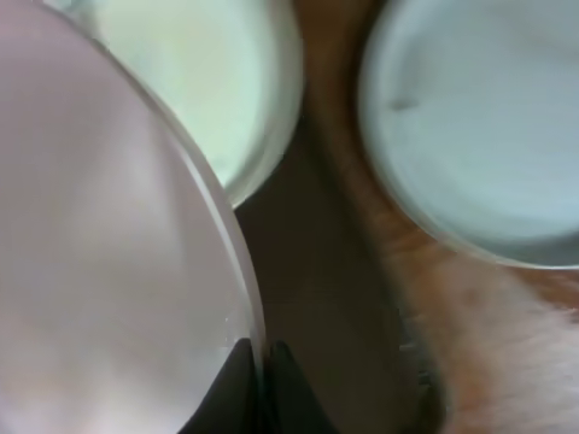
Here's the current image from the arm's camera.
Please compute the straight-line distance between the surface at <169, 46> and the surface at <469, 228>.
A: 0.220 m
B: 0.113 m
A
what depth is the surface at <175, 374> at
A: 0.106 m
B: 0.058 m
A
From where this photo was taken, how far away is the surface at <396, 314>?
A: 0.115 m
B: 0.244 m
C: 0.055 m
B
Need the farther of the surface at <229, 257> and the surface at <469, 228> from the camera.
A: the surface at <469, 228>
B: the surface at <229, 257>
A
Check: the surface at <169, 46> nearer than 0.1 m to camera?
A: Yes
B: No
B
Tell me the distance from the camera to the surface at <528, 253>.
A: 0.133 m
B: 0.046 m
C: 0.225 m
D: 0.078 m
C
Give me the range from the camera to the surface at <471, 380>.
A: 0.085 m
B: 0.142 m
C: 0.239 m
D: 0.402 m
C
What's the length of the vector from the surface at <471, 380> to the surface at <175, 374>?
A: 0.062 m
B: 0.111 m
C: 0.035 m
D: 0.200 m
D
